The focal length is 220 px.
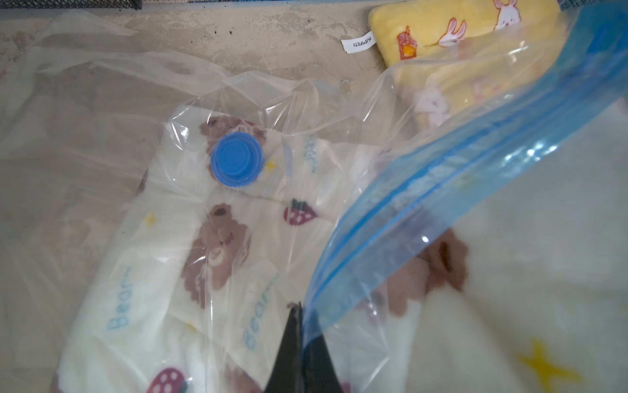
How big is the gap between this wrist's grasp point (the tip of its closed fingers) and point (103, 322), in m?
0.179

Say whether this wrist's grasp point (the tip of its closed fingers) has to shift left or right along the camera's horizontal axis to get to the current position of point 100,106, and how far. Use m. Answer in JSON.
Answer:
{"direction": "left", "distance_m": 0.250}

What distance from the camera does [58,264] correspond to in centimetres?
22.4

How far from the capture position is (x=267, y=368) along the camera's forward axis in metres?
0.181

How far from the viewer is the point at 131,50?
28.6 cm

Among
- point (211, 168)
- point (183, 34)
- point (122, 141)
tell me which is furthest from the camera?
point (183, 34)

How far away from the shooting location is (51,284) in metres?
0.219

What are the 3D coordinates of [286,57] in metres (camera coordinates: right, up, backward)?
(-0.030, 0.182, -0.317)

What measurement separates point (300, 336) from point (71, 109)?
0.361 meters

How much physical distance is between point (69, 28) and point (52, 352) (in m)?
0.351

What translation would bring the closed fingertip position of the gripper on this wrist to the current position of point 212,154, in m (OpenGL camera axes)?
(-0.096, 0.086, -0.127)

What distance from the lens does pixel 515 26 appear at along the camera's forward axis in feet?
1.173

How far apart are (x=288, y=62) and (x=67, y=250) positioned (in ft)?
1.094

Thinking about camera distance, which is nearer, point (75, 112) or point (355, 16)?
point (75, 112)

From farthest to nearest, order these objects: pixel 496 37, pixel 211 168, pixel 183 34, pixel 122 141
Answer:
pixel 496 37 → pixel 183 34 → pixel 122 141 → pixel 211 168

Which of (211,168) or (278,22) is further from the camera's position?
(278,22)

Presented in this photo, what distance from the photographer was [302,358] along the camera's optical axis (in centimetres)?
6.9

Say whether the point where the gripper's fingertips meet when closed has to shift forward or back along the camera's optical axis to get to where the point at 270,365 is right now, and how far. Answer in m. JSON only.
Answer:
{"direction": "forward", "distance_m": 0.087}

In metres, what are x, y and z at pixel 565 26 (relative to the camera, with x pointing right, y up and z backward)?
(0.436, 0.260, -0.369)

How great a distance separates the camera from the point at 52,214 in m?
0.233

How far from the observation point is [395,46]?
313mm

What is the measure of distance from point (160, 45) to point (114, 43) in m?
0.056

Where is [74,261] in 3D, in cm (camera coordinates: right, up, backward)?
(-24.0, -6.8, -22.6)

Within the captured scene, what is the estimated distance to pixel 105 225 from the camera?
238 millimetres

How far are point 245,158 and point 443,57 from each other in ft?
1.040

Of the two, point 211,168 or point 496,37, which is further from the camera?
point 496,37

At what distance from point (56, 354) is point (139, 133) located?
0.718 feet
